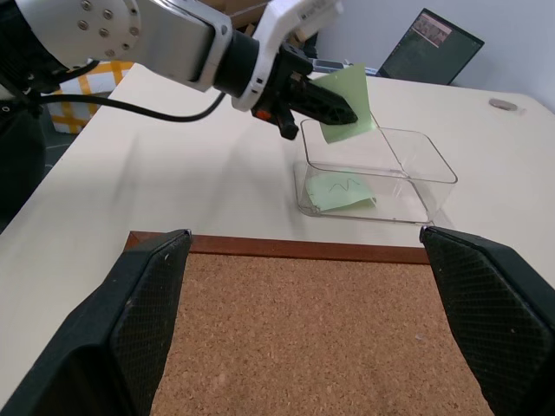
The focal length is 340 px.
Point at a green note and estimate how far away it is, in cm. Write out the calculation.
Location: (334, 190)
Edge pixels: (307, 193), (368, 187)
Size in pixels = √((368 − 307)² + (193 − 187)²) = 61 px
Real size ≈ 6.1 cm
Distance = focal length × real size / size in pixels = 340 × 6.1 / 61 = 34.0 cm
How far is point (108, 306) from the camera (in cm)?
6.1
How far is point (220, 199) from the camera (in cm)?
34.6
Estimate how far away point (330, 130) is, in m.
0.33
